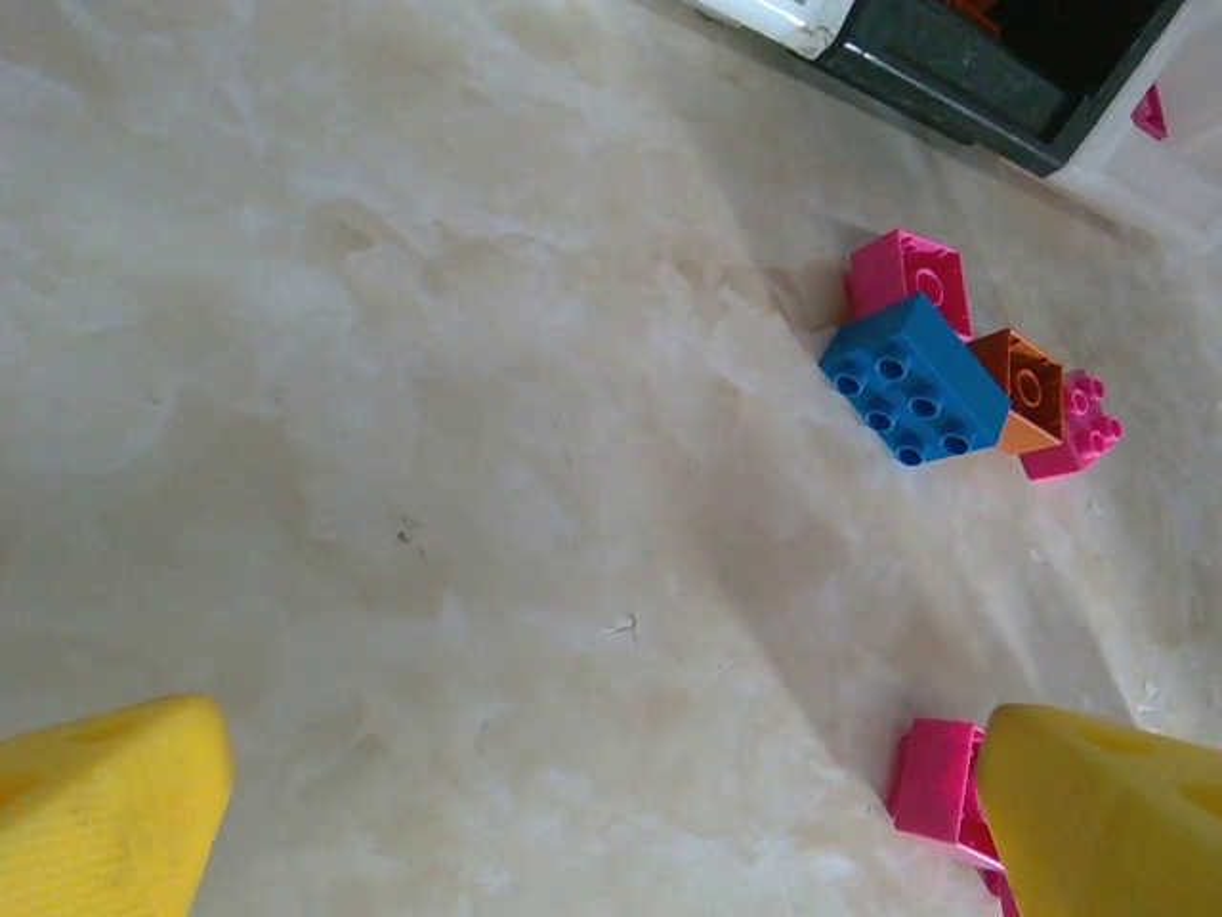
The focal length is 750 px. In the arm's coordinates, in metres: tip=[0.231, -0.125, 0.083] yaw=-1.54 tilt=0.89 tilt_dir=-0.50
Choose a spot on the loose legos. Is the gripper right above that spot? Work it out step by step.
Loose legos: pixel (919, 379)
Spot straight below the gripper: (417, 713)
Offset right in the image ≈ 0.131 m
Offset up in the image ≈ 0.090 m
Image right, in the arm's axes = (cos(yaw), sin(yaw)) = (cos(-1.54), sin(-1.54)) = (0.031, -1.000)
Image up, in the arm's axes = (-sin(yaw), cos(yaw)) = (1.000, 0.031)
Move = offset right · image right + offset up · image up = 0.131 · (0.031, -1.000) + 0.090 · (1.000, 0.031) = (0.094, -0.128) m
New position = tip + move = (0.231, -0.125) + (0.094, -0.128) = (0.325, -0.253) m
Distance to move = √(0.094² + (-0.128)²) = 0.159 m
Lined up (within 0.02 m)? 0.159 ≥ 0.02, so no
